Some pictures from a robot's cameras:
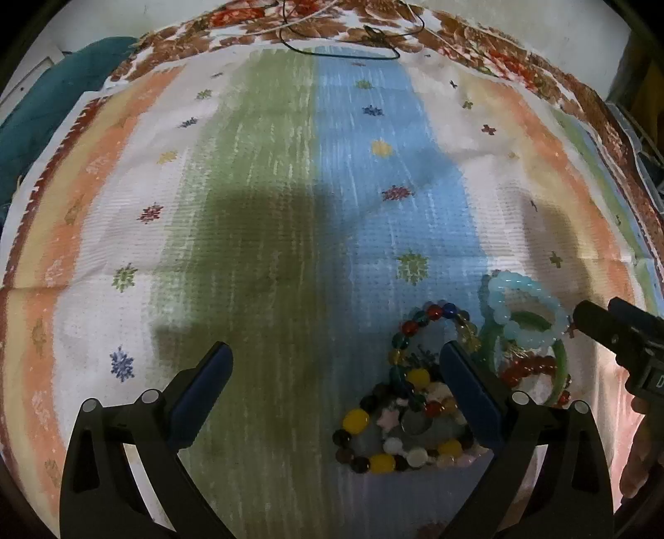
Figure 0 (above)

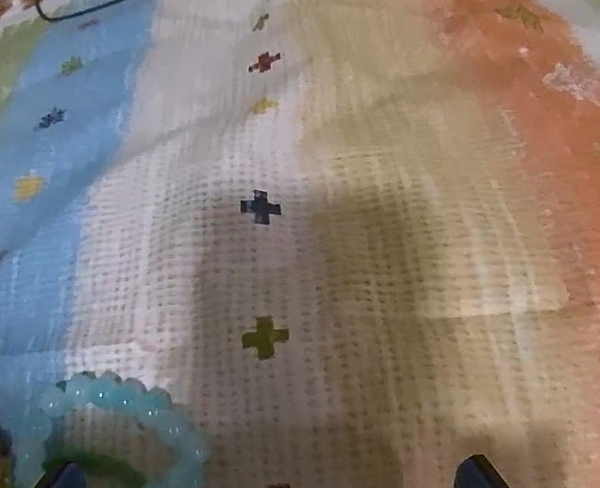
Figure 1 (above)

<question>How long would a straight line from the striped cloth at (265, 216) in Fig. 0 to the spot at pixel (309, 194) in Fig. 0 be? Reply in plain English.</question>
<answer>Roughly 1.3 inches in a straight line.</answer>
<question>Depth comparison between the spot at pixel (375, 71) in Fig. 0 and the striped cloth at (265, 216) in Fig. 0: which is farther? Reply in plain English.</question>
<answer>The spot at pixel (375, 71) in Fig. 0, it's more distant.</answer>
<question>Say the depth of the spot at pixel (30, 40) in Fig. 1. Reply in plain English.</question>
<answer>Looks like 13.7 inches.</answer>
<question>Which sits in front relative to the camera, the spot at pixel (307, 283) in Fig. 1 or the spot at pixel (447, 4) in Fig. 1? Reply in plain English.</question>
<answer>The spot at pixel (307, 283) in Fig. 1 is the nearer one.</answer>
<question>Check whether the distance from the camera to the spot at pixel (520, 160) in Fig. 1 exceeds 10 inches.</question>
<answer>no</answer>
